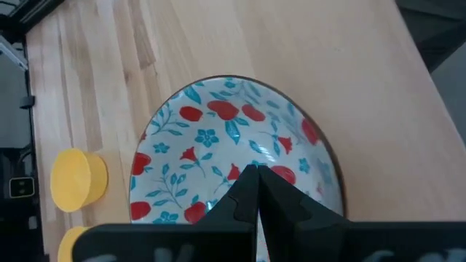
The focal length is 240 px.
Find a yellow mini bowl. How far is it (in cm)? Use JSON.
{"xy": [80, 177], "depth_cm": 44.5}
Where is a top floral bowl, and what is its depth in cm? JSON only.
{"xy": [228, 124], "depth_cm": 14.5}
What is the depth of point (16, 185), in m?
0.524
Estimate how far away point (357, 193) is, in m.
0.159
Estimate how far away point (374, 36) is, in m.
0.164
